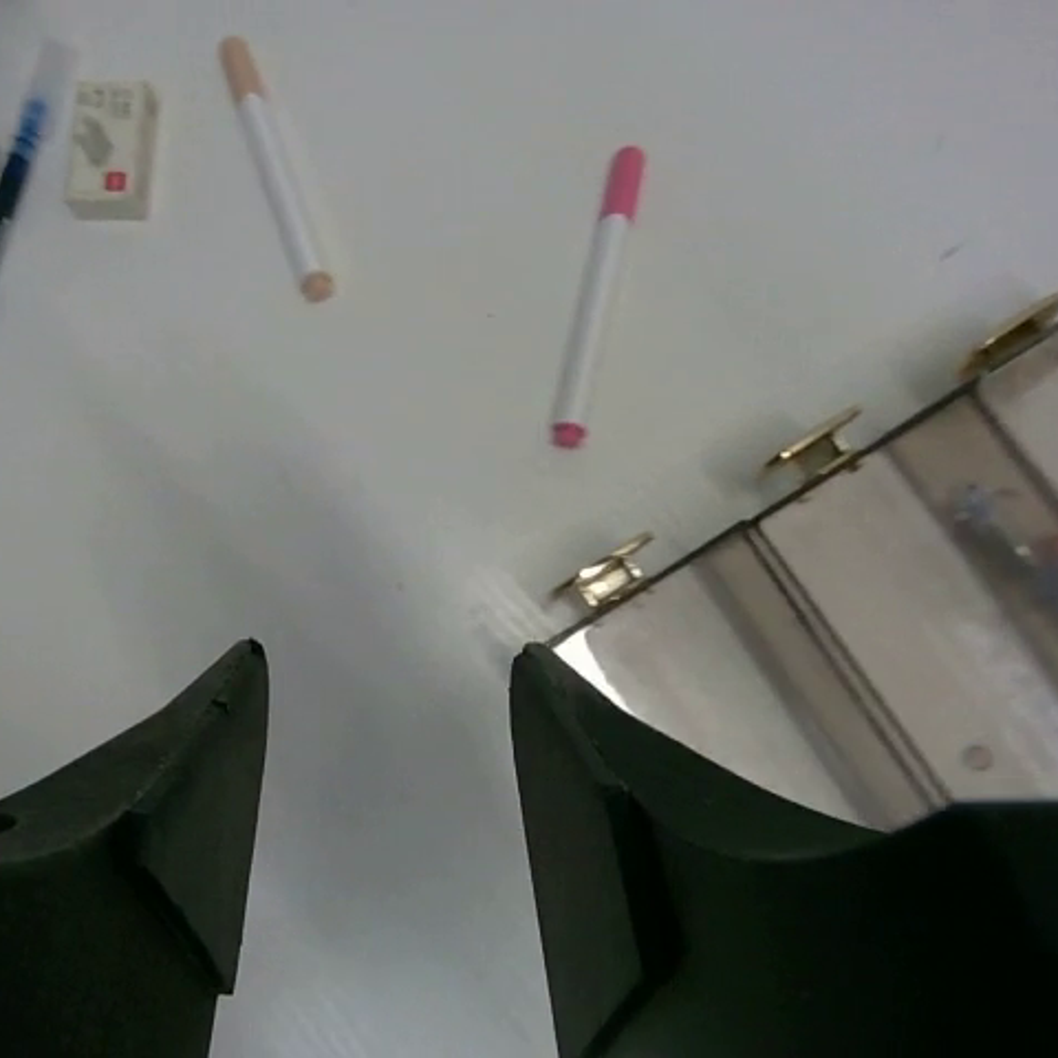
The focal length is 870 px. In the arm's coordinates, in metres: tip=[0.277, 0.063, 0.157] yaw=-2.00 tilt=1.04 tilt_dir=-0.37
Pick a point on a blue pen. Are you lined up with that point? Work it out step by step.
Blue pen: at (54, 60)
Spot straight below the gripper: (444, 684)
Gap right in the picture ≈ -0.168 m
Gap up in the picture ≈ 0.272 m
Picture right, in the arm's axes = (cos(yaw), sin(yaw)) = (cos(-2.00), sin(-2.00)) = (-0.416, -0.909)
Picture up, in the arm's axes = (-sin(yaw), cos(yaw)) = (0.909, -0.416)
Move = gap right × picture right + gap up × picture up = -0.168 × (-0.416, -0.909) + 0.272 × (0.909, -0.416) = (0.317, 0.040) m
Goal = tip + move = (0.277, 0.063) + (0.317, 0.040) = (0.594, 0.103) m
Distance to move = √(0.317² + 0.040²) = 0.320 m
Lined up (within 0.02 m)? 0.320 ≥ 0.02, so no
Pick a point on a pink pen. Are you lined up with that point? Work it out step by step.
Pink pen: at (627, 166)
Spot straight below the gripper: (444, 684)
Gap right in the picture ≈ 0.075 m
Gap up in the picture ≈ 0.201 m
Picture right, in the arm's axes = (cos(yaw), sin(yaw)) = (cos(-2.00), sin(-2.00)) = (-0.416, -0.909)
Picture up, in the arm's axes = (-sin(yaw), cos(yaw)) = (0.909, -0.416)
Move = gap right × picture right + gap up × picture up = 0.075 × (-0.416, -0.909) + 0.201 × (0.909, -0.416) = (0.152, -0.152) m
Goal = tip + move = (0.277, 0.063) + (0.152, -0.152) = (0.429, -0.089) m
Distance to move = √(0.152² + (-0.152)²) = 0.215 m
Lined up (within 0.02 m)? 0.215 ≥ 0.02, so no
